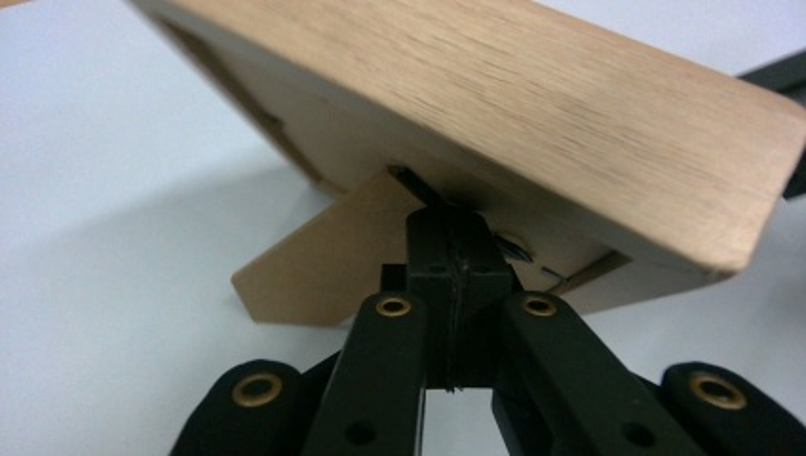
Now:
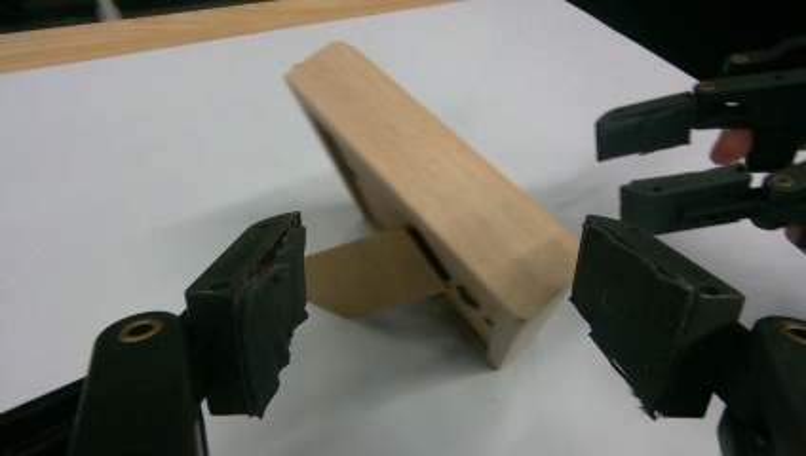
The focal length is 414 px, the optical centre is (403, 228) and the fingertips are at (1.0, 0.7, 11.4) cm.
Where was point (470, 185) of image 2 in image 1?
[511, 40]
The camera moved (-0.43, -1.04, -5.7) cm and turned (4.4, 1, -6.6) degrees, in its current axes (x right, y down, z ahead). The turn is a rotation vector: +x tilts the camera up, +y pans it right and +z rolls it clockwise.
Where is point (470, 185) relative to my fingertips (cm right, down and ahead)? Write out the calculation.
Same point in image 1: (511, 40)
Lens distortion: small
Without the rotation = (511, 40) rotated by (-4.4, -1, 6.6) degrees = (519, 90)
Disparity in y = 90 - 185 = -95 px
Pixels from centre = 90 - 228 = -138 px
Depth = (focal length * move down - pixels from centre * move ahead) / disparity = (414 * (-1.04) - (-138) * (-5.7)) / (-95) = (-430.56 - 786.6) / (-95) = -1217.16 / (-95) = 12.8 cm
Right of the camera = (x - centre x) * depth / focal length = (470 - 403) * 12.8 / 414 = 2.1 cm
Down from the camera = (y - centre y) * depth / focal length = (185 - 228) * 12.8 / 414 = -1.3 cm
Offset = (right, down, depth) - fingertips = (2.1, -1.3, 12.8) - (1.0, 0.7, 11.4) = (1.1, -2.0, 1.4) cm
Between the fingers? no
